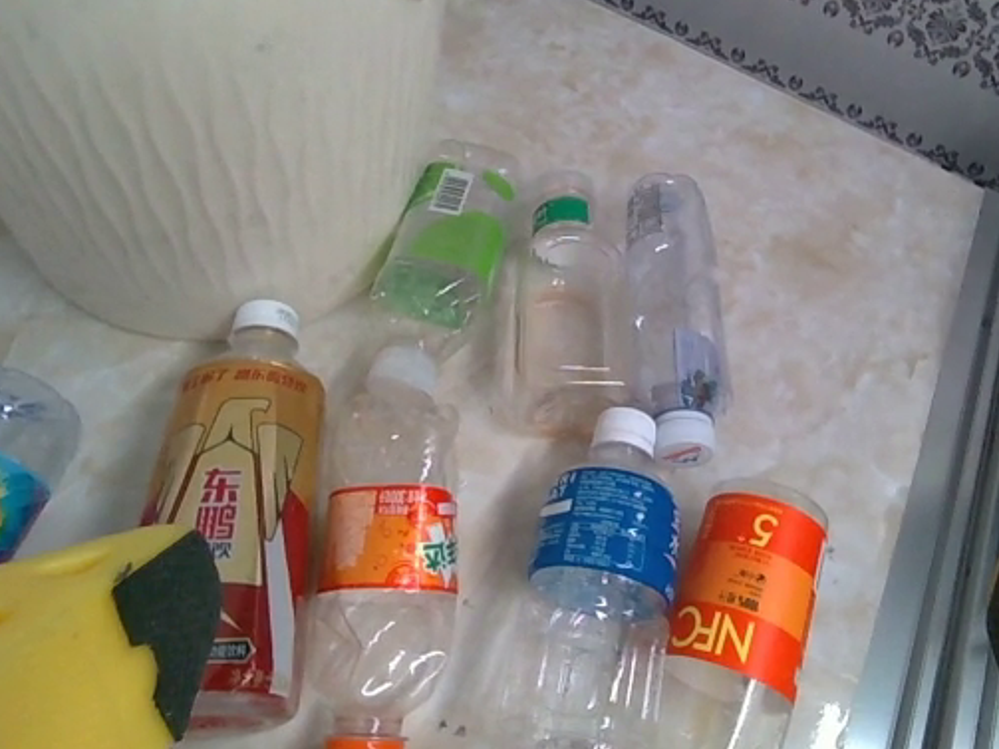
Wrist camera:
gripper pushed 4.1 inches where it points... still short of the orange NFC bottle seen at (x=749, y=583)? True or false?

True

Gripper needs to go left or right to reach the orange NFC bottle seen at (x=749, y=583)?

Right

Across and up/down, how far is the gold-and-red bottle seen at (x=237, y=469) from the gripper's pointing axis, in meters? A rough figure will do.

Left: 0.14 meters; down: 0.13 meters

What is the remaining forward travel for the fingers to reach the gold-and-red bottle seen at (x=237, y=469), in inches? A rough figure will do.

7 inches

